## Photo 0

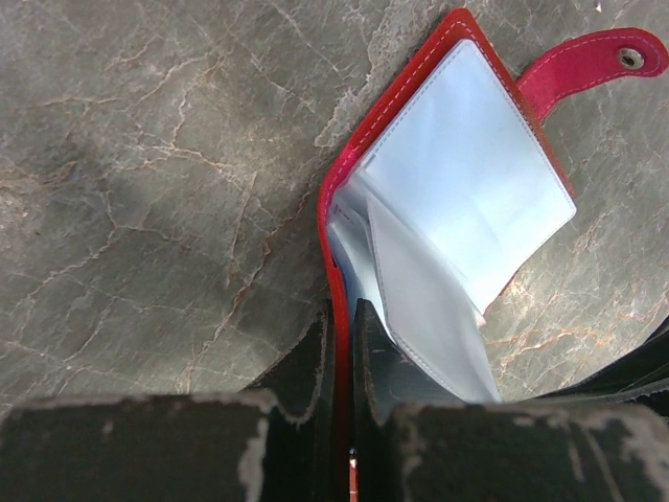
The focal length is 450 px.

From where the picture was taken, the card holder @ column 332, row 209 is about 6 in away.
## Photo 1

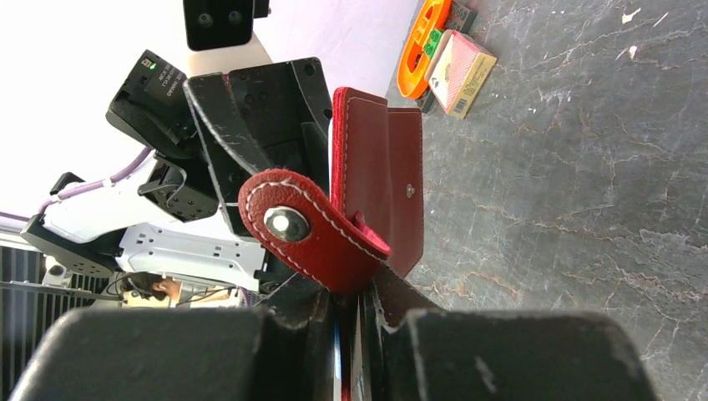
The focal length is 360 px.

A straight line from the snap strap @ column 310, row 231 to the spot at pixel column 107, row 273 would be 21 in long.
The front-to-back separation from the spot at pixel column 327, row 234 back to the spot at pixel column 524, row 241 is 6 in.
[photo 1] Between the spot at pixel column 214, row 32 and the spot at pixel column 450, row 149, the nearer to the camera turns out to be the spot at pixel column 214, row 32.
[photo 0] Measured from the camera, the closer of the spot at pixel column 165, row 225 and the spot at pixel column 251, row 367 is the spot at pixel column 165, row 225.
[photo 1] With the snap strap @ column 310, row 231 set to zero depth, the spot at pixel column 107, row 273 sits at 16 in.
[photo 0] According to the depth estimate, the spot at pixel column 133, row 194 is 5 in from the camera.
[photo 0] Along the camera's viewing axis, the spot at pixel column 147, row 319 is 5 in out.
